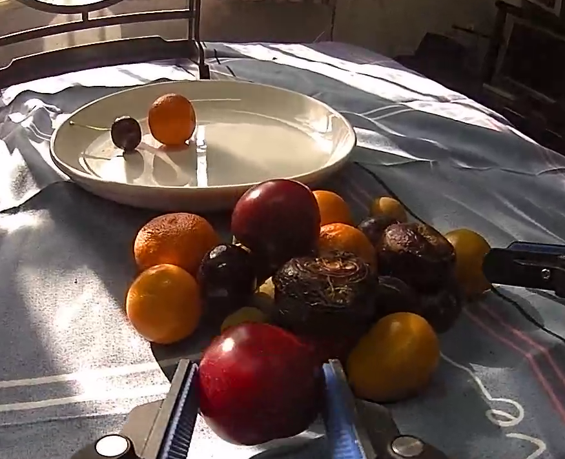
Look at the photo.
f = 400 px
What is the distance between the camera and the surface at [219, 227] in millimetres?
250

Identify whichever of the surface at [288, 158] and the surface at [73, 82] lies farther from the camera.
surface at [73, 82]

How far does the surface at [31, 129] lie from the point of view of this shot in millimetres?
343

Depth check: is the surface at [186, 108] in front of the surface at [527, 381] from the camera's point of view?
No

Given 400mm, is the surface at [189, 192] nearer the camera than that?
Yes

